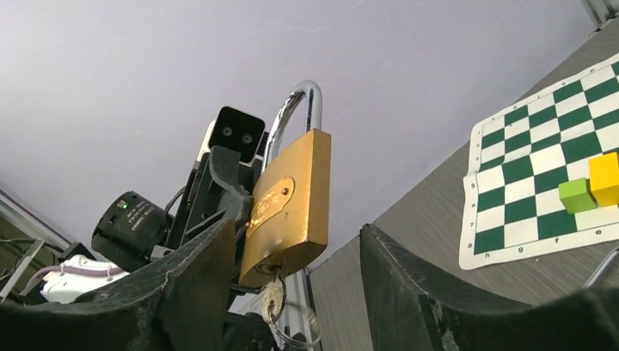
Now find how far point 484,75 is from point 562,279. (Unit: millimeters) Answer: 451mm
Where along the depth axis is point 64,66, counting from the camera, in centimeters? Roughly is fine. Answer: 62cm
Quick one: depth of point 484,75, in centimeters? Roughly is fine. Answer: 70cm
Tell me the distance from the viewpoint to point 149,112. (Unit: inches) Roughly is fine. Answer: 26in
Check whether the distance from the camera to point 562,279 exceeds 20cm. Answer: yes
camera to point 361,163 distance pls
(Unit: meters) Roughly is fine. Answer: 0.72m
